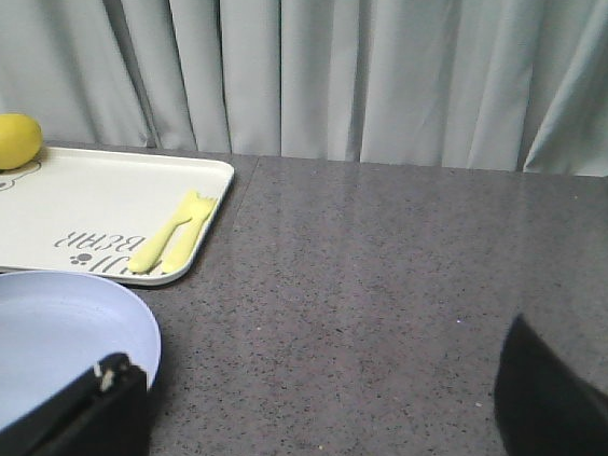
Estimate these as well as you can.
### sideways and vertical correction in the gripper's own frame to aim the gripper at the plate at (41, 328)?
21.8 cm to the left, 14.6 cm down

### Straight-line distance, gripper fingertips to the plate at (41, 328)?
38.3 cm

